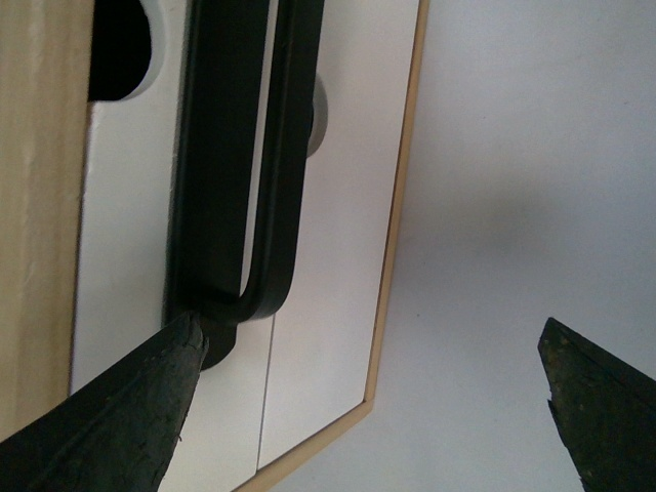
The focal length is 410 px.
### So how much further back is point (614, 262) than point (76, 366), then?
Roughly 9.6 cm.

### From the camera's point of view, is point (368, 87) more than 14 cm away? (yes/no)
yes

### is point (24, 138) behind point (421, 31) depth-wise
(yes/no)
no

### what is distance between point (24, 138) and point (76, 366)
Close to 5.8 cm.

### How far apart, point to point, are point (461, 291) and point (519, 123)?
It's about 10.2 cm.

